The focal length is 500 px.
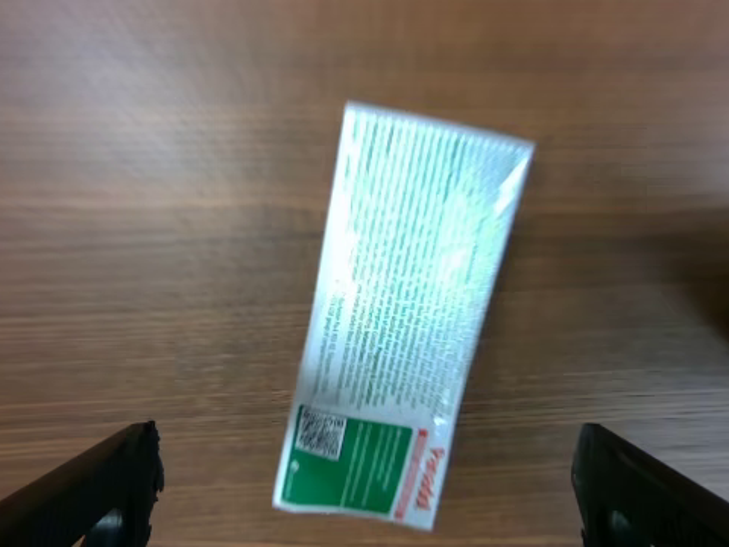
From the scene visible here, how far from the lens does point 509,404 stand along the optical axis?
17.7cm

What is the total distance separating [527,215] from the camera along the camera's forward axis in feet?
0.54

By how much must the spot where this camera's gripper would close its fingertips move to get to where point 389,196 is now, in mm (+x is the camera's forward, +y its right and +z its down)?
(42, 7, -55)

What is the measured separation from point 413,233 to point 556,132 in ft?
0.20

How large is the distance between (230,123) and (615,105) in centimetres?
12.4

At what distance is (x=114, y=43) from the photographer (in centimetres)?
15.4

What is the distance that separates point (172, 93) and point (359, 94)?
2.34 inches

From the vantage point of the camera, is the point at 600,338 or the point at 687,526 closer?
the point at 687,526

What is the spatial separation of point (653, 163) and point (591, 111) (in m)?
0.03

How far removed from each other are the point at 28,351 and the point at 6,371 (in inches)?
0.46

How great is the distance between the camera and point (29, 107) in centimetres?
15.8

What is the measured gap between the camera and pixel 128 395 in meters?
0.18

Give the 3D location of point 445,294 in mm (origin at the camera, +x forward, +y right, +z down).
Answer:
(142, 23, 6)

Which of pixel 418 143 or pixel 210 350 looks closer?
pixel 418 143

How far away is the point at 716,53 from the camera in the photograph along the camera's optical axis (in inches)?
6.01

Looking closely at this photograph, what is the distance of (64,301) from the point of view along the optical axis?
17.1 cm

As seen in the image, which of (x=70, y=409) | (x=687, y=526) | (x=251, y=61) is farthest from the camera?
(x=70, y=409)

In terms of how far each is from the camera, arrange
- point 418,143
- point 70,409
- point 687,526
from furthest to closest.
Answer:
1. point 70,409
2. point 418,143
3. point 687,526

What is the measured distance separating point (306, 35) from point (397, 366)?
106 millimetres

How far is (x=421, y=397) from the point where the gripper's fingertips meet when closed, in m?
0.06

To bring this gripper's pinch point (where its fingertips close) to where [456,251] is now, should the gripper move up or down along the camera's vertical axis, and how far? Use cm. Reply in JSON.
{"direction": "up", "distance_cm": 4.0}

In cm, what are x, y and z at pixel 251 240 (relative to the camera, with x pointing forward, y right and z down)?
(16.6, -3.8, -1.1)

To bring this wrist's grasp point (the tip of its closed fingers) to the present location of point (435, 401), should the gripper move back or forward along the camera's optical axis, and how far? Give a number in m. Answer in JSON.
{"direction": "forward", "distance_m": 0.055}

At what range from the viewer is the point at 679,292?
0.552 ft

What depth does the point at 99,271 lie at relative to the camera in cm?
16.9

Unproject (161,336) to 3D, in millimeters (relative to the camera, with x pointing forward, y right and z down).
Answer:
(173, -71, 22)
